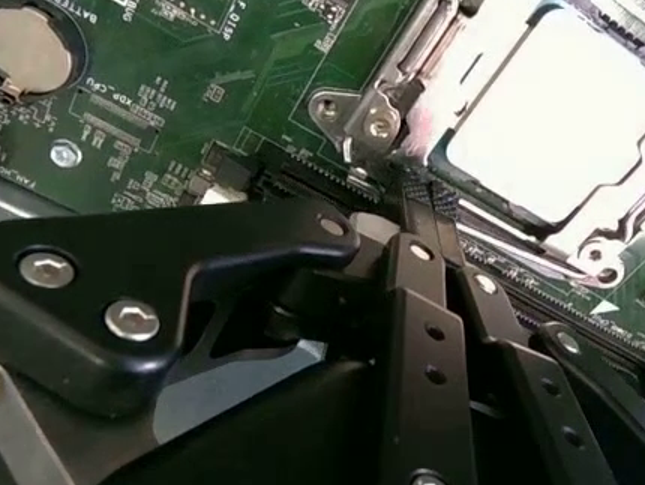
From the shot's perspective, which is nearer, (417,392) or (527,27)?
(417,392)

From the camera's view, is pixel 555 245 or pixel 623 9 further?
pixel 555 245

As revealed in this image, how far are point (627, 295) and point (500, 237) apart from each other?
0.047 metres

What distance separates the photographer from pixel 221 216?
0.100 metres

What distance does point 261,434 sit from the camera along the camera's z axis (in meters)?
0.070

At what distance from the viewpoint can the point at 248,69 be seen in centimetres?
14.5

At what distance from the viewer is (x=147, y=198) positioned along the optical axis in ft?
0.546

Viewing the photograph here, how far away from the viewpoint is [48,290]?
0.237 feet

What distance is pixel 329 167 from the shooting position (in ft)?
0.515

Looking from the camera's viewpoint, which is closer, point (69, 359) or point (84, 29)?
point (69, 359)

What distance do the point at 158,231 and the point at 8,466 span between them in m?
0.035

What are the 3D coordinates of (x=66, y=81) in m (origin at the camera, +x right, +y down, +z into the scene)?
(-0.060, -0.038, 0.145)

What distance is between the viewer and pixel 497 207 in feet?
0.508

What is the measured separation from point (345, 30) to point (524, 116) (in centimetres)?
4.6

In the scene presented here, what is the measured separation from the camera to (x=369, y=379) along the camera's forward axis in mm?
85

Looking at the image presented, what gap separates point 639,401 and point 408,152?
7.5cm

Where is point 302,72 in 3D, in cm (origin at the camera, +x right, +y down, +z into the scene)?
(-0.5, -4.1, 14.4)
